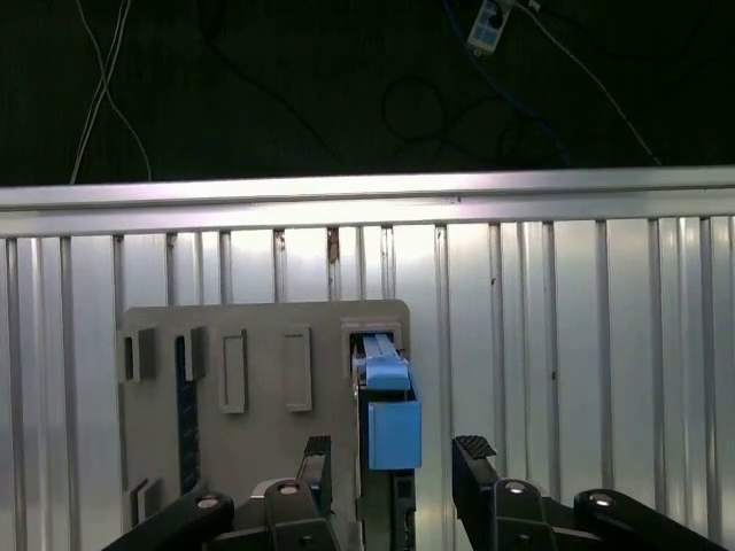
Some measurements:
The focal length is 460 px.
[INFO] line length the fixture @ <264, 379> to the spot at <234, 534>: 9.1 inches
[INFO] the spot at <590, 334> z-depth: 13.4 inches
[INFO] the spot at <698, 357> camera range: 13.4 inches
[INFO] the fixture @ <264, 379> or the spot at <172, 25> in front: the fixture @ <264, 379>
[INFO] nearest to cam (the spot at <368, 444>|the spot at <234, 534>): the spot at <234, 534>
